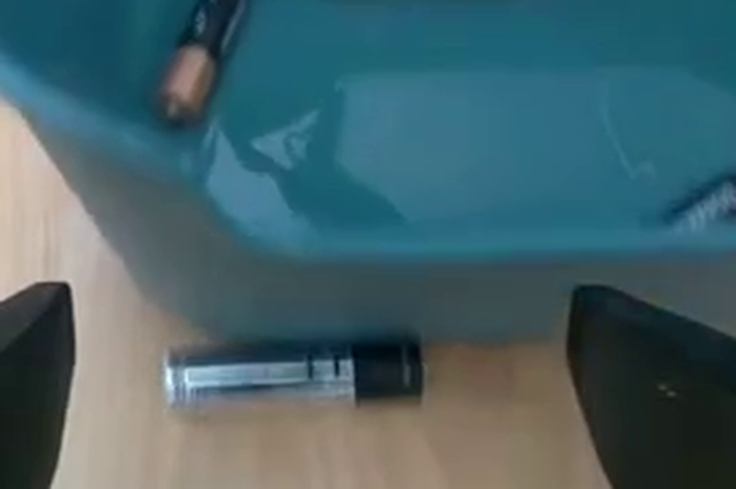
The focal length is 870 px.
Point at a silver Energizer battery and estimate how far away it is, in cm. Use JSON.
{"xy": [218, 374], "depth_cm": 13.9}
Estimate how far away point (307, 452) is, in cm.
13.2
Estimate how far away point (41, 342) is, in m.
0.090
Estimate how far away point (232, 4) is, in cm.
18.2
